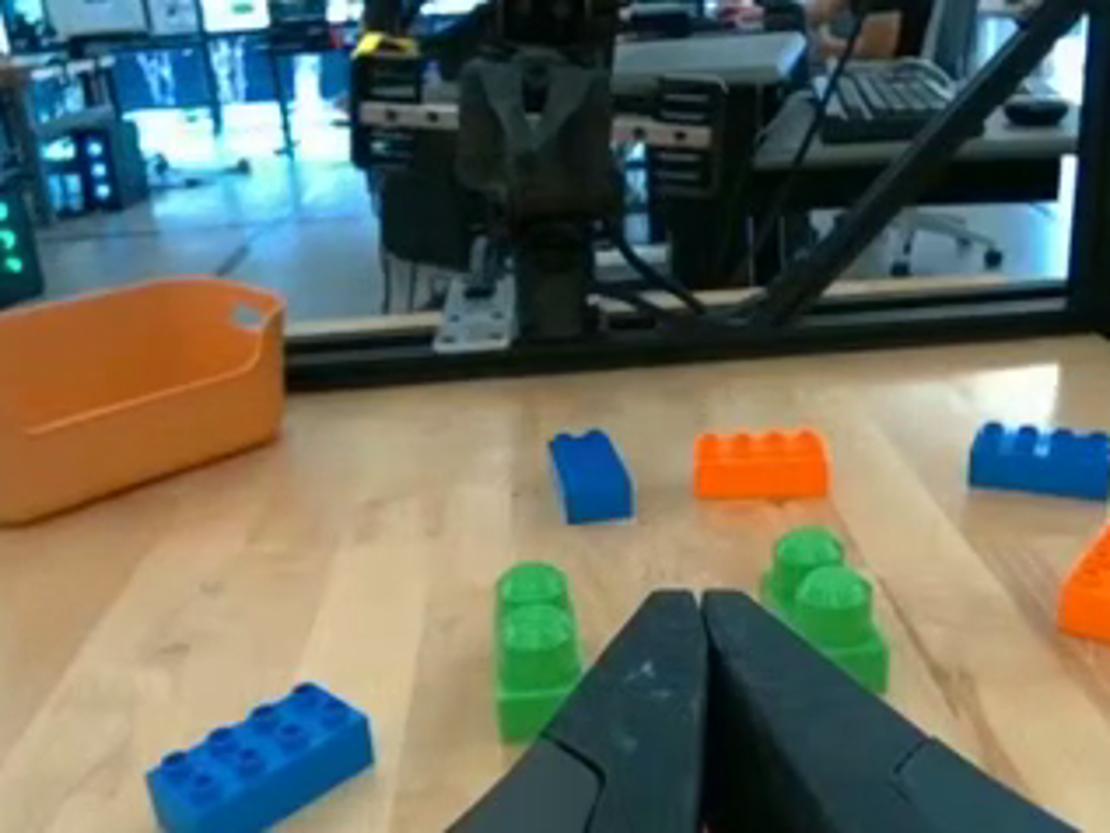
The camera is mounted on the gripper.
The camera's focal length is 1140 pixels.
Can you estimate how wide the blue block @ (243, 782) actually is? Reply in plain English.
Side to side, the width of the blue block @ (243, 782) is about 3.3 cm.
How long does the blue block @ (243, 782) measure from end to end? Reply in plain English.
Based on the photo, the length of the blue block @ (243, 782) is estimated at 6.6 cm.
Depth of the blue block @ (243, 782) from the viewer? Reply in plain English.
The blue block @ (243, 782) sits 34.3 cm from the camera.
